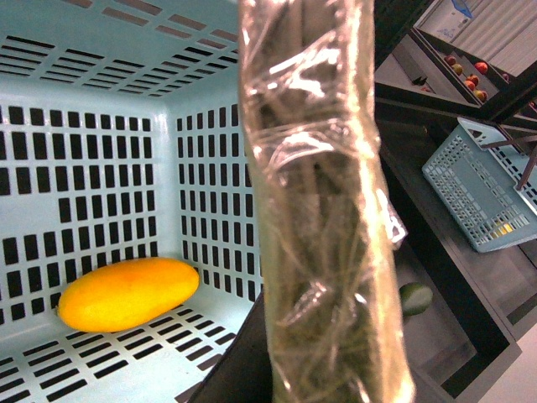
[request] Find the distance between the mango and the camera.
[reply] 29 centimetres.
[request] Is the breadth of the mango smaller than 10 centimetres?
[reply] Yep.
